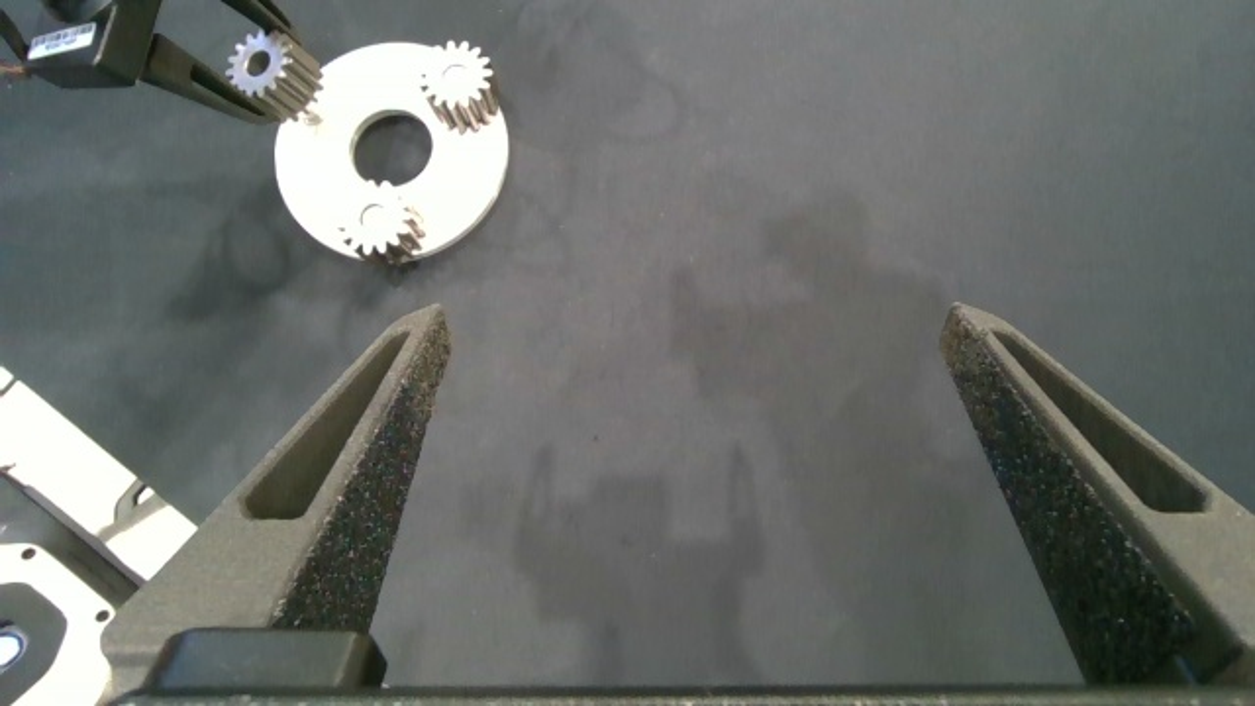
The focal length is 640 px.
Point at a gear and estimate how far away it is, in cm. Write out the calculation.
Location: (459, 89)
Endpoints: (432, 103), (492, 69)
Size in pixels = √((492 - 432)² + (103 - 69)²) = 69 px
True size ≈ 4.0 cm
Distance = focal length · true size / size in pixels = 640 · 4.0 / 69 = 37.1 cm
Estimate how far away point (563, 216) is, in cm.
37.8
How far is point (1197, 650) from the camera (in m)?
0.065
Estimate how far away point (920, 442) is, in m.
0.357
